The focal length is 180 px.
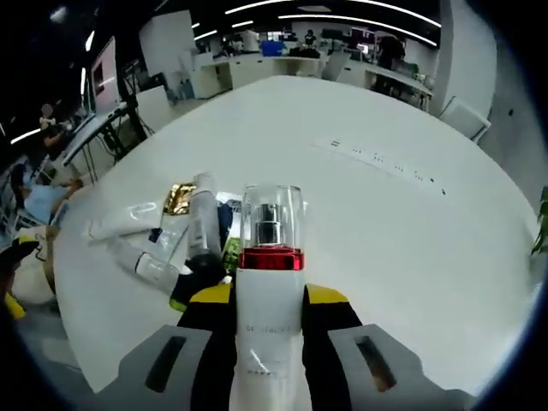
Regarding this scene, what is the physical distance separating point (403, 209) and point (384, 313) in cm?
14.4

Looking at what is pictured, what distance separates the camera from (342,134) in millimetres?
328

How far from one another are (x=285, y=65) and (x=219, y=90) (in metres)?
1.684

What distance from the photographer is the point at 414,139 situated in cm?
31.9

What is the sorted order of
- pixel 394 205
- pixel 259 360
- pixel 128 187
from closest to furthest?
pixel 259 360 < pixel 394 205 < pixel 128 187

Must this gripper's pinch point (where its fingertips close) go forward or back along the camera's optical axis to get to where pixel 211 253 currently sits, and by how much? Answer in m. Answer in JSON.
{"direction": "forward", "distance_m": 0.033}

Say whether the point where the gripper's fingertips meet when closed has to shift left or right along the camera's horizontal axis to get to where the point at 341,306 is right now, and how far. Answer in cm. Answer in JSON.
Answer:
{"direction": "right", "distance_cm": 2.4}

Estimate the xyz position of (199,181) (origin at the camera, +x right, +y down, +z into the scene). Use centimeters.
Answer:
(-9.2, -3.2, 22.1)

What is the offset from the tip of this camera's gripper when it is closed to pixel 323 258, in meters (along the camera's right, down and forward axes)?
(0.042, -0.002, 0.049)

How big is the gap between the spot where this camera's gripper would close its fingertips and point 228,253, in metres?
0.077

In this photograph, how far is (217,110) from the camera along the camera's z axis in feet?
1.573

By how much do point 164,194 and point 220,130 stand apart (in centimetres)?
20.3

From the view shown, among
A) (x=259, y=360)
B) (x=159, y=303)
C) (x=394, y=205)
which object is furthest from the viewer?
(x=394, y=205)

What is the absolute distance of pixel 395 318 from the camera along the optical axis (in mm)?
122

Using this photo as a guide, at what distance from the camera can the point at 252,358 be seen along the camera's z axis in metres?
0.075

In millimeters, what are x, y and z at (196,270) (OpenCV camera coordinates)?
(-79, 67, 173)

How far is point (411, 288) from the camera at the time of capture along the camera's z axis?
0.138 m

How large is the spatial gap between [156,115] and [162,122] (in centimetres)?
13.4

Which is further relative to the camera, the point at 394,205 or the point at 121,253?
the point at 394,205

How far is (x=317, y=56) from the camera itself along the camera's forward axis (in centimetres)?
156.5

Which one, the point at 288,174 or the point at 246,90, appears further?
the point at 246,90

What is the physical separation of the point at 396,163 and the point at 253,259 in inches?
12.24

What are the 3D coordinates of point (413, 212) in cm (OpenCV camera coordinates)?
(19.9, 0.8, 19.7)

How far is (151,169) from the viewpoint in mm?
316

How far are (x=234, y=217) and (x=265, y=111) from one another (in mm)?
336

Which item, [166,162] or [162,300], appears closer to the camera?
[162,300]

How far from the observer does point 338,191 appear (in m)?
0.232
